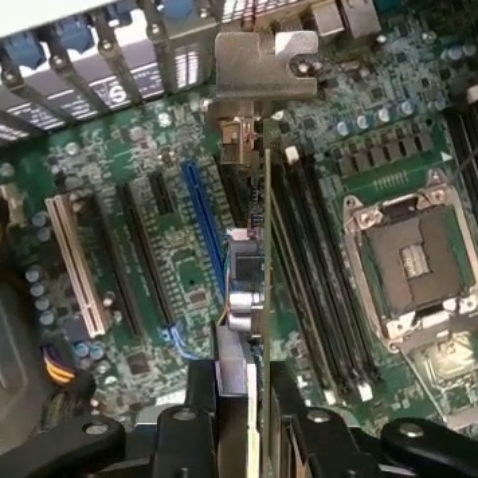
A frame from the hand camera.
Operator: Tell me how far into the scene the green motherboard at (371, 140) sits, measured from the camera. Measure in centimetres. Just the number.
Robot: 32.1
Operator: how wide is the processor socket at (410, 245), more than 15 cm? Answer yes or no.
Robot: no
